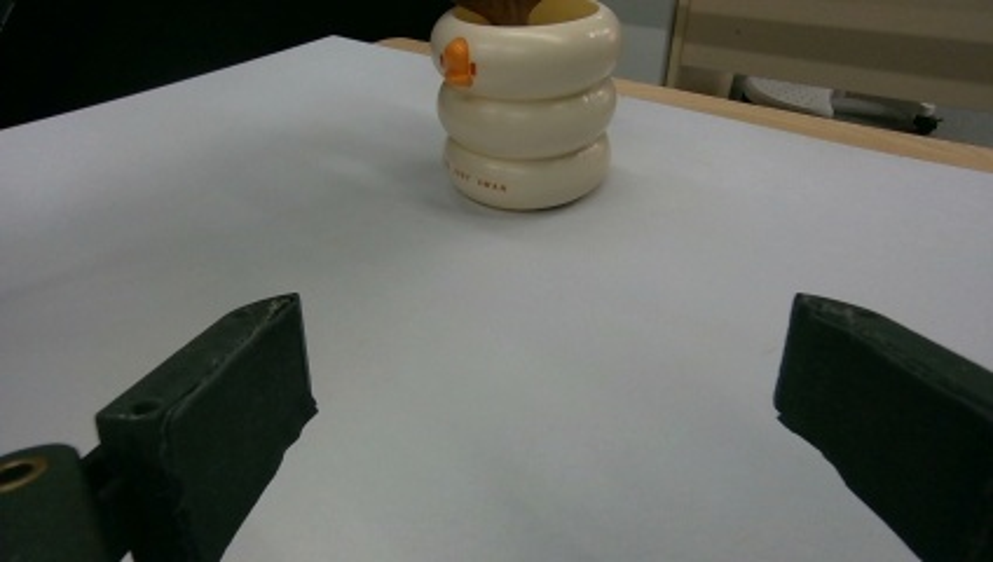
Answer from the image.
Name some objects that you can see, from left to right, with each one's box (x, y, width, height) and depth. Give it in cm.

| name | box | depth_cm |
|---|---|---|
| cream ceramic cup | [431, 0, 190, 211] | 25.8 |
| beige chair | [663, 0, 330, 110] | 107.1 |

